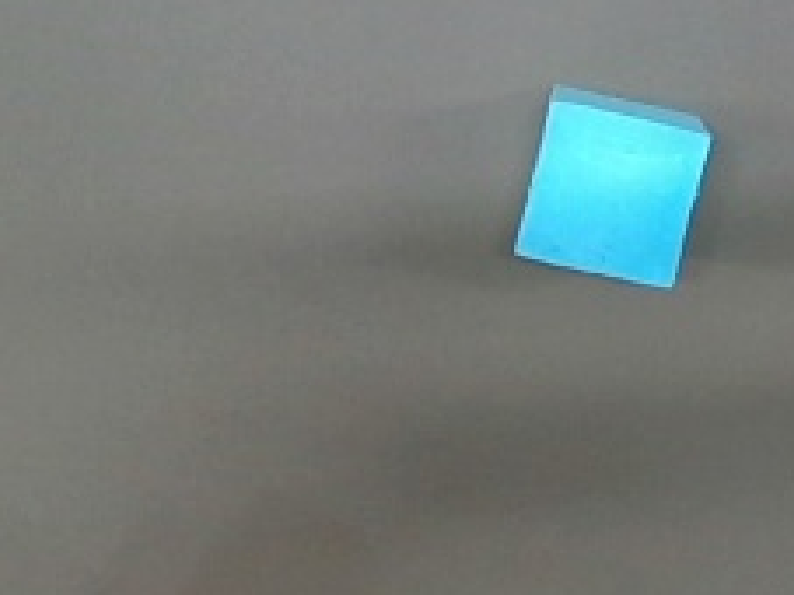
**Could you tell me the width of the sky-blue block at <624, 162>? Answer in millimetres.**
58 millimetres

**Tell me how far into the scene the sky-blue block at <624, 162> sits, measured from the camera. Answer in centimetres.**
49.7 centimetres

